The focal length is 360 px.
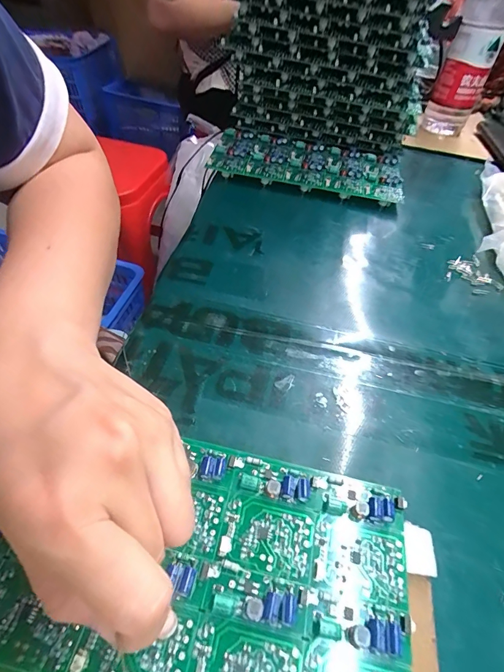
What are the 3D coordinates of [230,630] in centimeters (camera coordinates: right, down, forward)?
(-0.9, 12.5, 15.1)

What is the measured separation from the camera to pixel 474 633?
16.9 cm

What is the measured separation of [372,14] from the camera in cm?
36.5

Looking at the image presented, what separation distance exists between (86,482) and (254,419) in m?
0.132

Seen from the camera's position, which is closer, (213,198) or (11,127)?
(11,127)

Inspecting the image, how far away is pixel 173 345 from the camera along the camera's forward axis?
0.260m

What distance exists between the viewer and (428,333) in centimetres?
28.7

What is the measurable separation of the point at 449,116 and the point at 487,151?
0.292 feet

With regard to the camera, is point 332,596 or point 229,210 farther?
point 229,210

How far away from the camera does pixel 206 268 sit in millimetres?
312

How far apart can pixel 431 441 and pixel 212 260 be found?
0.223 m

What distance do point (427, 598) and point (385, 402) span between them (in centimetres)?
10.8

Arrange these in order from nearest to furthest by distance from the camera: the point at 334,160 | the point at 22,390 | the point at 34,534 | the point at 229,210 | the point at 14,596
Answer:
the point at 34,534, the point at 22,390, the point at 14,596, the point at 229,210, the point at 334,160

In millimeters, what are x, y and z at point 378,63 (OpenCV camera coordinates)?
(139, -300, 392)

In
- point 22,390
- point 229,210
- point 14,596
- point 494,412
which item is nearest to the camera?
point 22,390

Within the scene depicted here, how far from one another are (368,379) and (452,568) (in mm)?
115

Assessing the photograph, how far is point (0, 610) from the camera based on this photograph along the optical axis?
149 millimetres

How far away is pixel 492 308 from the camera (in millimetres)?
317

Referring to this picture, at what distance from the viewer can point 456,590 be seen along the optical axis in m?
0.180

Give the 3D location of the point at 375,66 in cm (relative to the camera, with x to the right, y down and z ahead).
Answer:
(13.7, -30.0, 39.6)

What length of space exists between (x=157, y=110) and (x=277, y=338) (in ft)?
5.248

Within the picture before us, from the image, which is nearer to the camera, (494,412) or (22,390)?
(22,390)

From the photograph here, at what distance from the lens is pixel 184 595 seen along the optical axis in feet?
0.514
